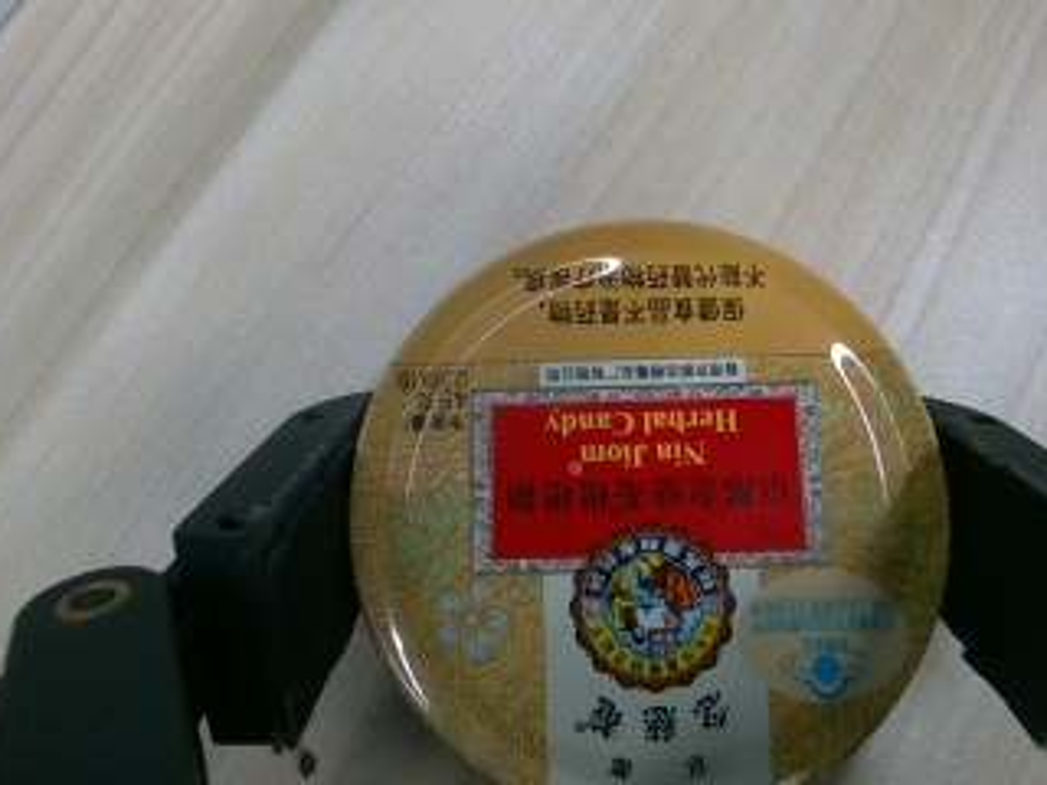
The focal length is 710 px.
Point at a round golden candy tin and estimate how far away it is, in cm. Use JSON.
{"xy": [652, 511], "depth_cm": 7.2}
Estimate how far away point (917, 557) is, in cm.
7.2
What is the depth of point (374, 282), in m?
0.112
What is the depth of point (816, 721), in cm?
6.8
